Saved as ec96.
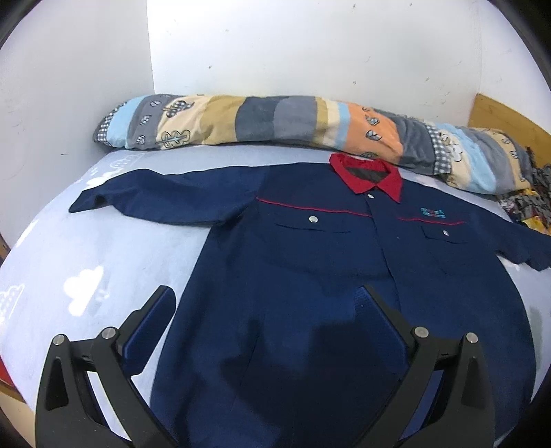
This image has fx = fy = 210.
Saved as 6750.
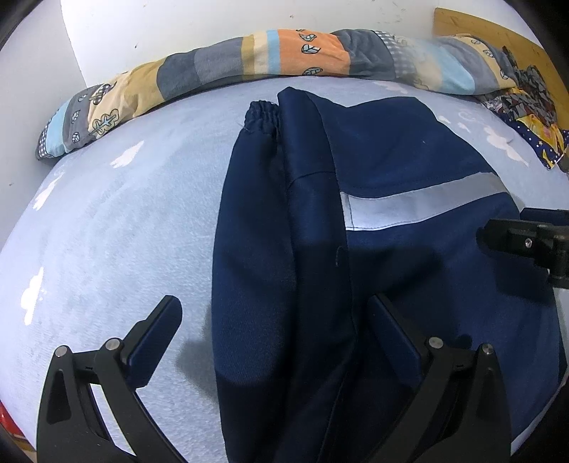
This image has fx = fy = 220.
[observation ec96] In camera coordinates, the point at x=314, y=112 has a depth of 20 inches.
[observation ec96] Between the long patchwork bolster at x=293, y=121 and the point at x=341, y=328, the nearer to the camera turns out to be the point at x=341, y=328.
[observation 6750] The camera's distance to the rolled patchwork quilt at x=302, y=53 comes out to 15 inches.
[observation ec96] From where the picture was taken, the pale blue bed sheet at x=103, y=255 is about 11 inches away.
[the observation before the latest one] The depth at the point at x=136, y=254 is 11 inches.
